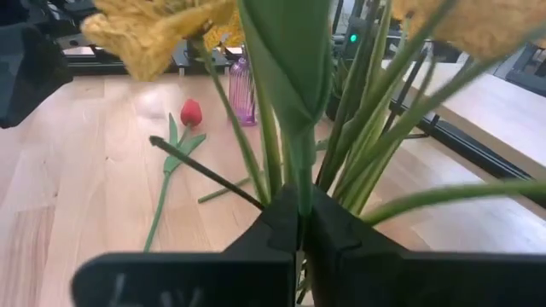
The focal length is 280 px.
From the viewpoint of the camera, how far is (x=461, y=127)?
10.84 inches

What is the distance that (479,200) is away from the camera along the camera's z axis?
15.83 inches

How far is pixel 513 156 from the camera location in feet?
0.772

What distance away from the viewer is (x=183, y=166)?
37.5 centimetres

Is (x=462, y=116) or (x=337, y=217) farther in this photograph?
(x=462, y=116)

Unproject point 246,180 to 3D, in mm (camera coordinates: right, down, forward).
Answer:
(-34, 39, 370)

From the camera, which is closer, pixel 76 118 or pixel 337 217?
pixel 337 217

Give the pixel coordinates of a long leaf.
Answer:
(290,60)

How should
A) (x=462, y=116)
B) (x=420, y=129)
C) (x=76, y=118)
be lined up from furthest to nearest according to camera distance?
1. (x=420, y=129)
2. (x=76, y=118)
3. (x=462, y=116)

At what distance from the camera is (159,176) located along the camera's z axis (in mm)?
354

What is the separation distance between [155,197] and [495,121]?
1.217ft

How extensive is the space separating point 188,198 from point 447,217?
334 mm

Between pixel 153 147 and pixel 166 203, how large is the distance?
0.380 feet

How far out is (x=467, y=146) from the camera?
501 millimetres

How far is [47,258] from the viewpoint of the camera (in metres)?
0.247

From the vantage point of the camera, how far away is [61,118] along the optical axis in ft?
1.398

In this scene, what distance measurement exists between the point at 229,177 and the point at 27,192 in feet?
0.732

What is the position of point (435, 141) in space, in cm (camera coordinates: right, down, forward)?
(31.7, -1.9, 53.5)
